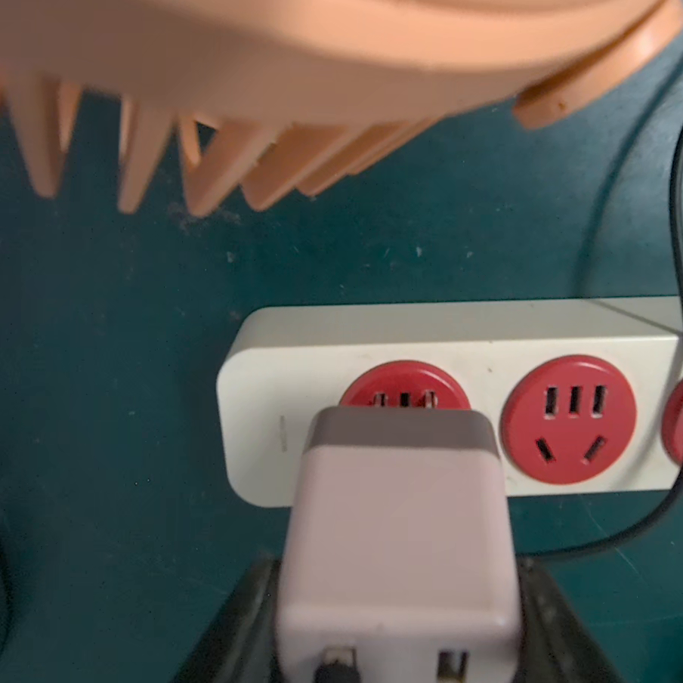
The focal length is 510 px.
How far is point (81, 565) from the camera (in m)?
0.177
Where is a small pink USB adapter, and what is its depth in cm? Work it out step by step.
Position in the image: (400, 576)
Edges: (285, 552), (514, 558)
Apparent span = sqrt((514 - 285)**2 + (558 - 552)**2) = 229 px
Actual span ~ 3.8 cm
Depth = focal length * actual span / apparent span = 510 * 3.8 / 229 = 8.5 cm
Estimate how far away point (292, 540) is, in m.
0.085
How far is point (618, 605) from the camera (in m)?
0.199
